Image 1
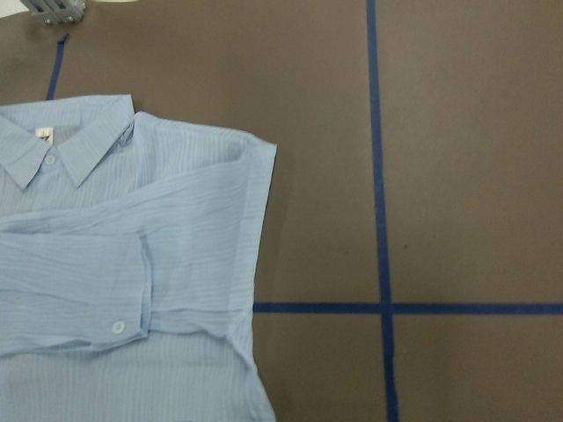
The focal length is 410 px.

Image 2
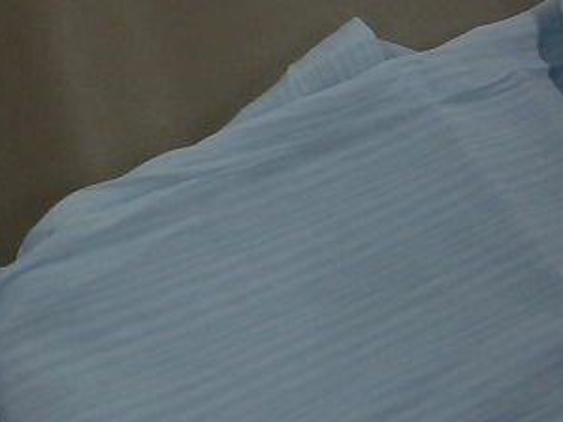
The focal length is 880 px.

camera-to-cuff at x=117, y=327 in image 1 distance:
402 millimetres.
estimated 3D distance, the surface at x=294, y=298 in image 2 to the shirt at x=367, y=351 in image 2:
32 millimetres.
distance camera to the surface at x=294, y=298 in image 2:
324 millimetres.
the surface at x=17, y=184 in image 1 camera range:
481 millimetres.
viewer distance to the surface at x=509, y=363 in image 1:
336 millimetres.
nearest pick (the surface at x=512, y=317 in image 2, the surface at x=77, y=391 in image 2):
The surface at x=77, y=391 in image 2.
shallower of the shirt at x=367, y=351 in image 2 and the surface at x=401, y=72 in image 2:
The shirt at x=367, y=351 in image 2.
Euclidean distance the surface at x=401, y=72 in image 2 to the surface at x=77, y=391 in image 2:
185 millimetres.
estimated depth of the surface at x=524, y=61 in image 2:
393 millimetres.
